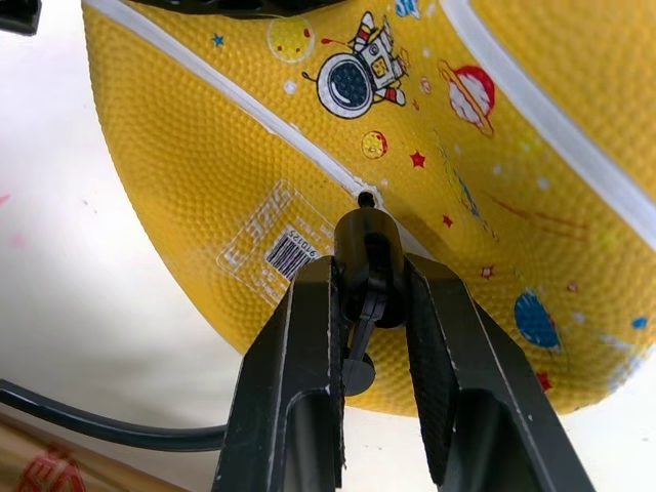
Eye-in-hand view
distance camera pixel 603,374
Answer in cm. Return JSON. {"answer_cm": 7.7}
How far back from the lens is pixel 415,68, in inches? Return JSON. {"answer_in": 3.3}
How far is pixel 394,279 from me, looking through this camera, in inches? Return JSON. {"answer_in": 3.4}
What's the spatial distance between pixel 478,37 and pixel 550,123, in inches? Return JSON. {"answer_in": 0.7}
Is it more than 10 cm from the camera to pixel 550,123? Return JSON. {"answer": false}
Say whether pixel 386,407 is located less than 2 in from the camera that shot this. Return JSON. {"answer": false}
